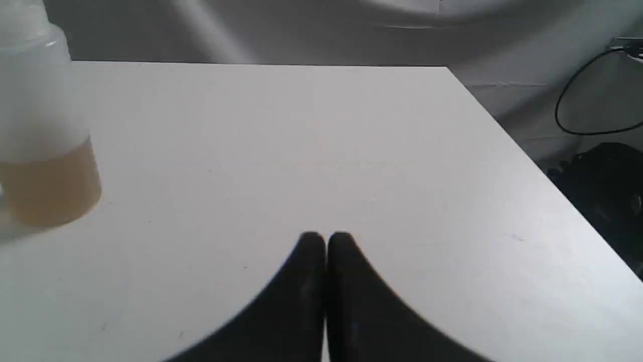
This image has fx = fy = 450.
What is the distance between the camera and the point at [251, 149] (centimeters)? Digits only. 48.7
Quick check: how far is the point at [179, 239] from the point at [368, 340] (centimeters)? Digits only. 32.2
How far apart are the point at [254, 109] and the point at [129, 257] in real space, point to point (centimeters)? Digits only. 27.2
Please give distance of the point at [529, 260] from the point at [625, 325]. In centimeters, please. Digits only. 8.2
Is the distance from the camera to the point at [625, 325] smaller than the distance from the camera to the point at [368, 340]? no
